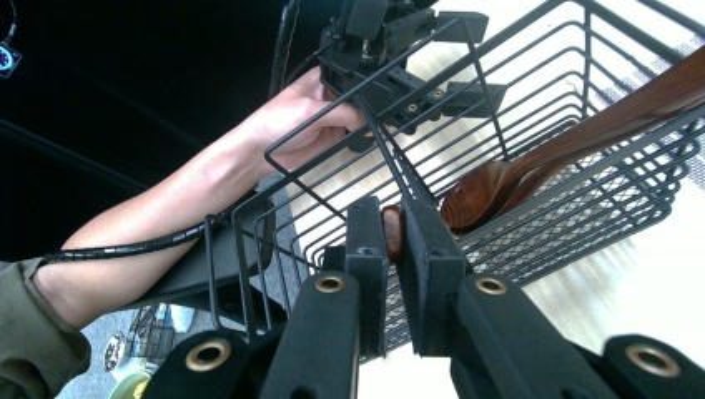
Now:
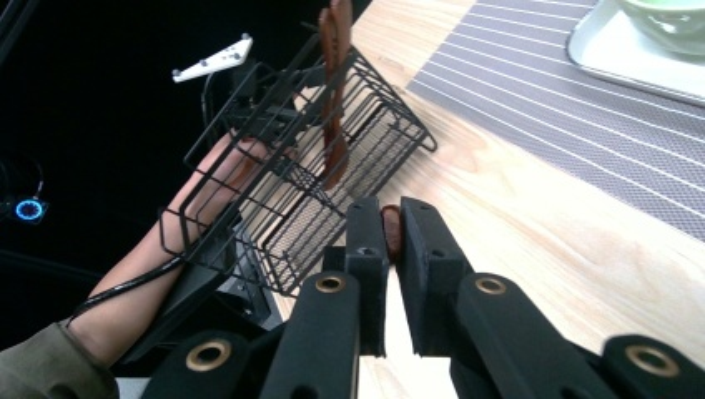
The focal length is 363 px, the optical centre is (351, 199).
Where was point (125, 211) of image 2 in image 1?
[117, 88]
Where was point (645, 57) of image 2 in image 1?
out of view
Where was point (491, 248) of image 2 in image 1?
out of view
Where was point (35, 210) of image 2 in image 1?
[4, 59]
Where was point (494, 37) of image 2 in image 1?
out of view
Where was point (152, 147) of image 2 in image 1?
[162, 20]
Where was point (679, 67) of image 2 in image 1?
out of view
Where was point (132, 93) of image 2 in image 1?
out of view
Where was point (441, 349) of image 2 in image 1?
on the gripper
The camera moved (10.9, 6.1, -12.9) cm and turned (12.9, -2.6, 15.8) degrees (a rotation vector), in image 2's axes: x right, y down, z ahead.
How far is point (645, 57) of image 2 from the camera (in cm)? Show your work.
Same point in image 1: out of view, so can't triangulate
Depth ≈ 24.5 cm
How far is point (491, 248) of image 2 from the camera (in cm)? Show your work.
Same point in image 1: out of view, so can't triangulate
Depth ≈ 26.3 cm
